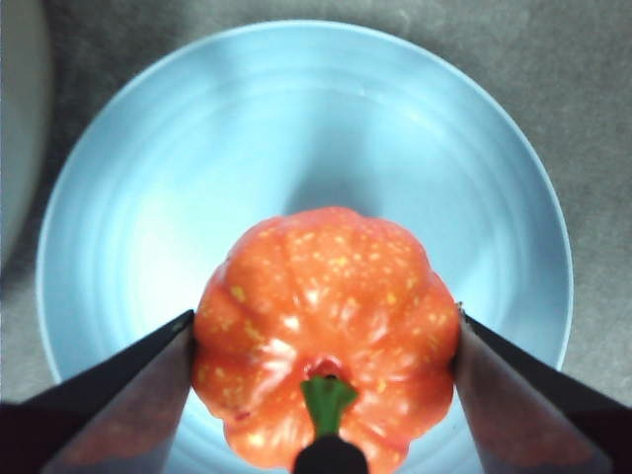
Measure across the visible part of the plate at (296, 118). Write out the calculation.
Physical size ~ 18.7 cm
Edge pixels: (50, 203), (552, 190)
Apparent size = sqrt((552 - 50)**2 + (203 - 190)**2) = 502 px
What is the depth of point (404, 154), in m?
0.186
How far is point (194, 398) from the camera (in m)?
0.194
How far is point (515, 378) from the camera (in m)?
0.094
